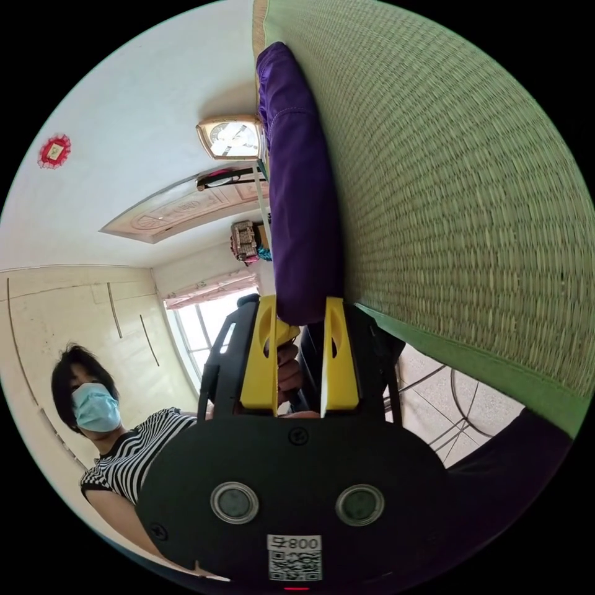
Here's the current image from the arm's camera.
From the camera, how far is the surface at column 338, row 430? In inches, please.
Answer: 1.8 inches.
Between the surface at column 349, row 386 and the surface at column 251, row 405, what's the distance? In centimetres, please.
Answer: Straight line: 4.1 centimetres.
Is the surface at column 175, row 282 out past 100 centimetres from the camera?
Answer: Yes
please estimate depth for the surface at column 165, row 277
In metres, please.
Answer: Maybe 2.593 metres.
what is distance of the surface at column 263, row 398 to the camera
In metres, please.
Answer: The camera is 0.062 metres from the surface at column 263, row 398.
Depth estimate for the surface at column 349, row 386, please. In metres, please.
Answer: Approximately 0.066 metres.
